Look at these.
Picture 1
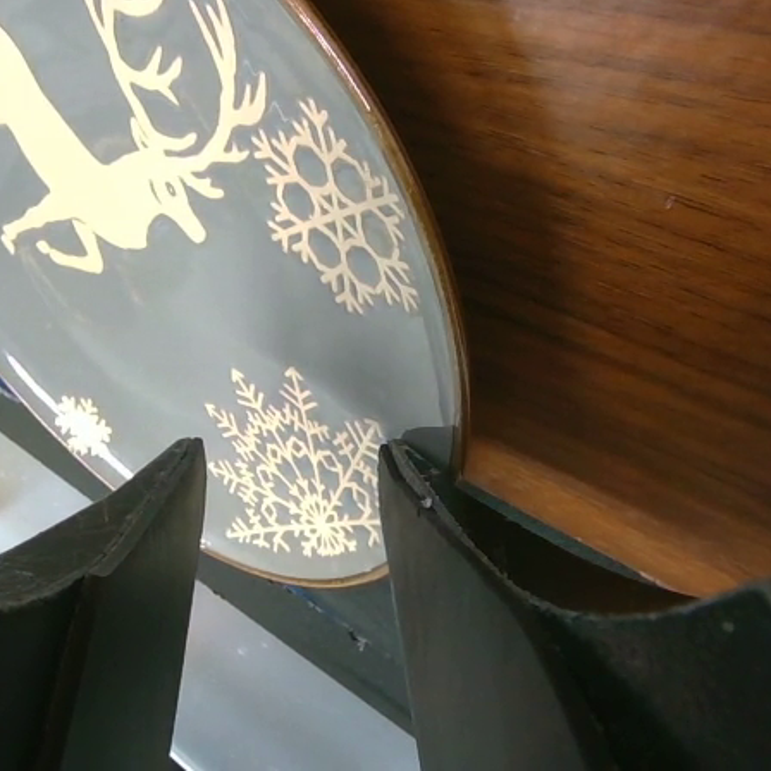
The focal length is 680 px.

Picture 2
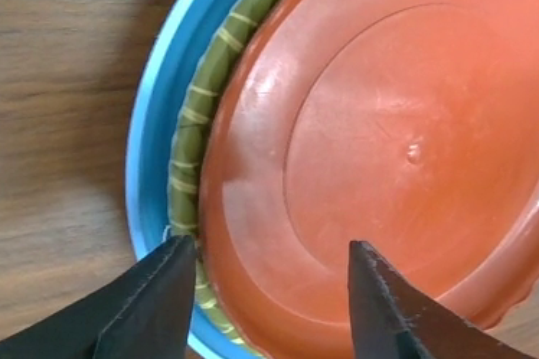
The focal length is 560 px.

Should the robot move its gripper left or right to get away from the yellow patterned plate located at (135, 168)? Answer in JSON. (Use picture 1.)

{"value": "right"}

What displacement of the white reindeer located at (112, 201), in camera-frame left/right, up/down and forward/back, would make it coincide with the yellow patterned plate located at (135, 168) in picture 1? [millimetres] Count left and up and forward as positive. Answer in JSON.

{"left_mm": -9, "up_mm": 5, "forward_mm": -14}

